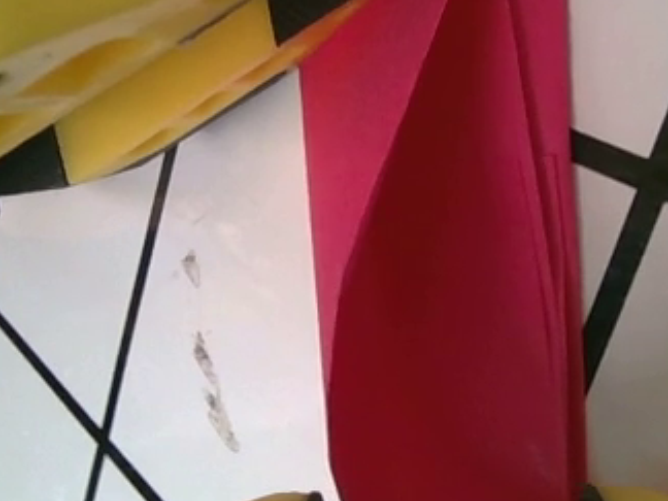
At what distance from the camera does the point at (568, 442) appear?
0.100 m
The folded paper @ (456, 349) — depth?
0.109 m
Identify whichever of the point at (79, 9) and the point at (652, 382) lies farther from the camera.
the point at (652, 382)
Figure out whether the point at (15, 479) or the point at (415, 126) is nearer the camera.
the point at (415, 126)
Is it more than 0.045 m from the camera to the point at (586, 431)? True or false?
true
